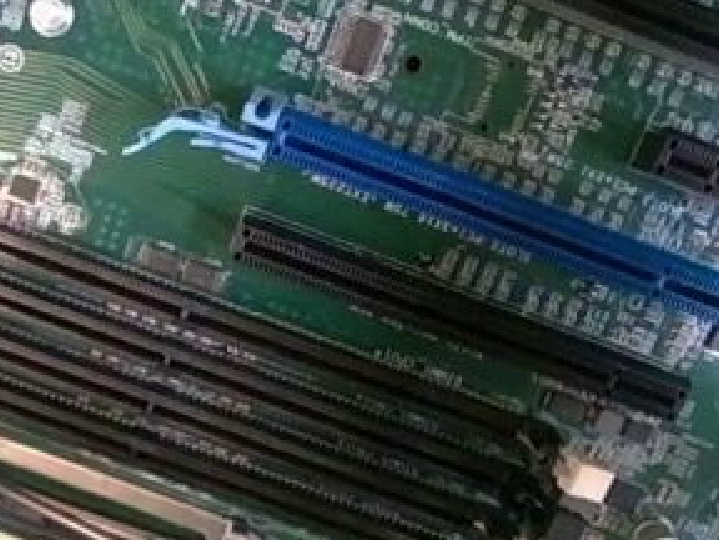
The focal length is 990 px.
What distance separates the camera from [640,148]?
0.19 metres

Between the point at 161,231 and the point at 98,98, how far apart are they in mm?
27

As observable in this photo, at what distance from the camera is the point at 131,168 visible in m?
0.18

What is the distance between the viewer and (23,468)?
19.3 centimetres

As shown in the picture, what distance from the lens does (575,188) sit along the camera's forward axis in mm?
191

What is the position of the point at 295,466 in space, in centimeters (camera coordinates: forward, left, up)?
(19.4, 1.3, -3.9)

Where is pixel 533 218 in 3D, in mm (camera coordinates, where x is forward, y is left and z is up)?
(181, -30, 9)

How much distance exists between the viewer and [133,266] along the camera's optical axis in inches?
7.39

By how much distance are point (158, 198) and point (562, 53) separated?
0.257 ft

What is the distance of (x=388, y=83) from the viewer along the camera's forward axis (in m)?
0.18

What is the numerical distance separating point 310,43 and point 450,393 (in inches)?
2.81

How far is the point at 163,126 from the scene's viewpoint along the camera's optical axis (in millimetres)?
166

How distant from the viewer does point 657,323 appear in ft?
0.65

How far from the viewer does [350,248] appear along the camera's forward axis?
0.611 ft

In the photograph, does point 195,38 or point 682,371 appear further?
point 682,371

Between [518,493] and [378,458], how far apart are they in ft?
0.09

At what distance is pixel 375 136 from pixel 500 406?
0.06 m

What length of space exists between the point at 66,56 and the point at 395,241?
0.07 meters

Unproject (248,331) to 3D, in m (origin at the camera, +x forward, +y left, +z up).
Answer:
(0.188, 0.022, -0.012)

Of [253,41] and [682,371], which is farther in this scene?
[682,371]
